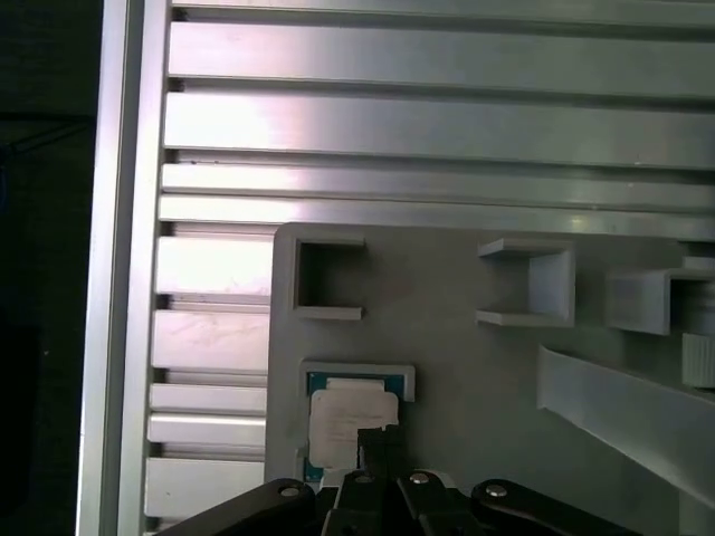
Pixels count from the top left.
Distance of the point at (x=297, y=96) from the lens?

10 inches

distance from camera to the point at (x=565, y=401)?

8 inches

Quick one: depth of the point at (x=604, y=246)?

9 inches

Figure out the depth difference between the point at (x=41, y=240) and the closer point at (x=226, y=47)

33 inches

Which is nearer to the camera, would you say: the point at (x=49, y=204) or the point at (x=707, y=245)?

the point at (x=707, y=245)

